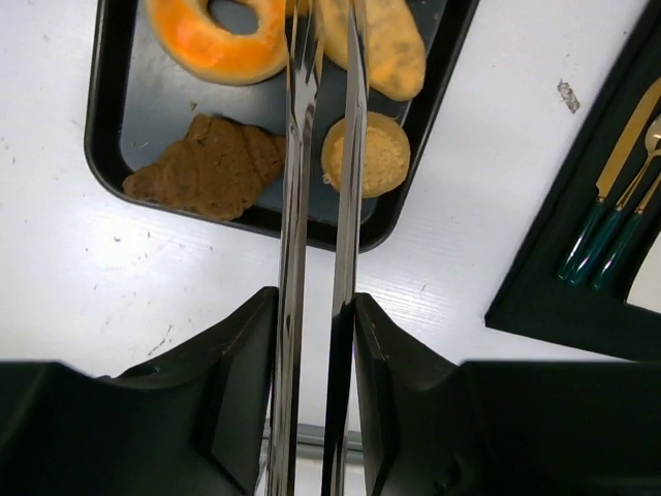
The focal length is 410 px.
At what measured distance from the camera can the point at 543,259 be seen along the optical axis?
1.256ft

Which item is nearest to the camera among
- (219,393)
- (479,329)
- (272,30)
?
(219,393)

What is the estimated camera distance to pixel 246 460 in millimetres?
98

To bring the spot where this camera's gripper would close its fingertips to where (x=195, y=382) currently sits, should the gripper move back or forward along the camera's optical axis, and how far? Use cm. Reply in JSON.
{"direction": "back", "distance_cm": 8.5}

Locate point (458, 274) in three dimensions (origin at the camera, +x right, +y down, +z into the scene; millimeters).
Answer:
(122, 21, 387)

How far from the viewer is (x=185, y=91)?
0.296 m

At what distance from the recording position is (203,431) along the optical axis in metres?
0.067

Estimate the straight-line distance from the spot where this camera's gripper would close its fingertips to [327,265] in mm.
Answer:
216

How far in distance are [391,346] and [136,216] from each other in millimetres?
295

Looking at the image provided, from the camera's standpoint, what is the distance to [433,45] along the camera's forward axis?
30.5 cm

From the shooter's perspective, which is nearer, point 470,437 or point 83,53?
point 470,437

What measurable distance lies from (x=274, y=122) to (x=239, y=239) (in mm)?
101

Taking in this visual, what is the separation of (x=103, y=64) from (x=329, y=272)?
23.1 centimetres

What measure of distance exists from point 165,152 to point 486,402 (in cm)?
26.9

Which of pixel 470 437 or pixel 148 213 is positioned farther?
pixel 148 213

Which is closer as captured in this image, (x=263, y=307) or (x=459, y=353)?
(x=263, y=307)

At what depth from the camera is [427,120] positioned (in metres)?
0.306

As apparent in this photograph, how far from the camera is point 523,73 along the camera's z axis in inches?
12.79

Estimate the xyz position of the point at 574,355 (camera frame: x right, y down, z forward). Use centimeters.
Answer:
(27.2, 11.6, 44.8)

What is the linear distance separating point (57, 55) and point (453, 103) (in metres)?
0.294

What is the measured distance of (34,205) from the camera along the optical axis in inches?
12.31

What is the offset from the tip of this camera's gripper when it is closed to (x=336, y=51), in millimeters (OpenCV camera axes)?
(10, -152, 122)

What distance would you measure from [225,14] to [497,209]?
27.1cm

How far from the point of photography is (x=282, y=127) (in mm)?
314

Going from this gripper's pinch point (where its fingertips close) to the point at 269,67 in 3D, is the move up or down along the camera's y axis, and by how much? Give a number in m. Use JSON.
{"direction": "up", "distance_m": 0.138}

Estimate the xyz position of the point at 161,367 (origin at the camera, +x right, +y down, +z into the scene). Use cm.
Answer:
(-3.2, 2.2, 7.6)

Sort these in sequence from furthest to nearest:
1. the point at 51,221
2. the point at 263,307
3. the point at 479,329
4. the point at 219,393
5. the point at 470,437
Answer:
the point at 479,329 > the point at 51,221 > the point at 263,307 > the point at 219,393 > the point at 470,437
